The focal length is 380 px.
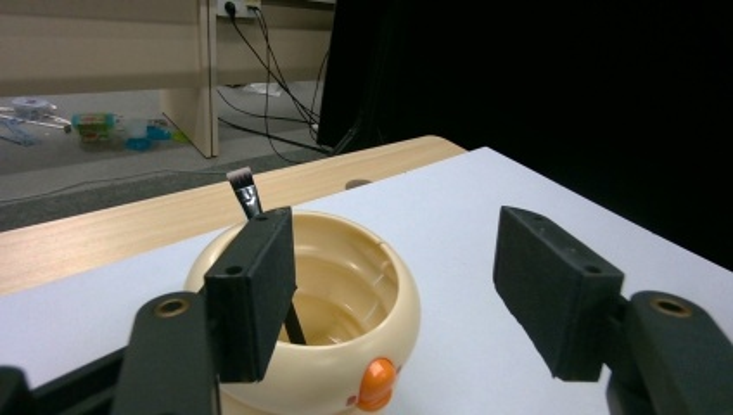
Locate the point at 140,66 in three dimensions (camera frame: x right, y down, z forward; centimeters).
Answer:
(-80.3, -50.3, 132.4)

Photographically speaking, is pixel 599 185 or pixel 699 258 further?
pixel 599 185

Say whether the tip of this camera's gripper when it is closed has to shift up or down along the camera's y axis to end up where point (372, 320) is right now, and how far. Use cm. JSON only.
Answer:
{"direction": "down", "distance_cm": 5.6}

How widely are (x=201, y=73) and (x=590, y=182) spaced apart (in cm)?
139.1

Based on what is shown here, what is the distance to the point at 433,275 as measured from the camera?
325 mm

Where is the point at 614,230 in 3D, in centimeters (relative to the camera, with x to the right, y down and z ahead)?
(29.6, 2.7, 44.5)

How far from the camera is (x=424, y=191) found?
44.2cm

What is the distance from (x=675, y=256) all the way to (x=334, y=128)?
1.262m

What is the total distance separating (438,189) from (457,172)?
6.4 cm

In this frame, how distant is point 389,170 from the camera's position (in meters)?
0.511

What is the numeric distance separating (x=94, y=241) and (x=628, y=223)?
0.573 m

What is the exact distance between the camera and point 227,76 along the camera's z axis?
152.5cm

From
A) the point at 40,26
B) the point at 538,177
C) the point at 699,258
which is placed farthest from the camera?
the point at 40,26

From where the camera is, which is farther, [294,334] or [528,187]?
[528,187]

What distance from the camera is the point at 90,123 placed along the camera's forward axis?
158.8cm

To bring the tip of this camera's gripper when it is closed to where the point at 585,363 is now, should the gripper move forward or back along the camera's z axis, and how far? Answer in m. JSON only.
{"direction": "back", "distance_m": 0.040}

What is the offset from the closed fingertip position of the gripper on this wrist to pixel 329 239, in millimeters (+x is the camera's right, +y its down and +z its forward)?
(-30, 10, 91)

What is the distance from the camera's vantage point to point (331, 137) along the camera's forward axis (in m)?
1.552

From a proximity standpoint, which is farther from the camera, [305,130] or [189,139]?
[305,130]

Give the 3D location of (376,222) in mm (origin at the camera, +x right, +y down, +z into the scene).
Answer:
(9, 14, 375)

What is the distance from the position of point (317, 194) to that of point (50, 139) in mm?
1756

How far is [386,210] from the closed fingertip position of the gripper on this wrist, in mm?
282

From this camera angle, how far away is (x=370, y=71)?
1.340 m

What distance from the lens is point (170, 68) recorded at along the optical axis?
1.386 meters

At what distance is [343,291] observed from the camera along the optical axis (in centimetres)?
21.6

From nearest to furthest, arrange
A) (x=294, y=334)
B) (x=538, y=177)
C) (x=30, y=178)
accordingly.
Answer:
(x=294, y=334) → (x=538, y=177) → (x=30, y=178)

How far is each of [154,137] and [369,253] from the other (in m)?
1.866
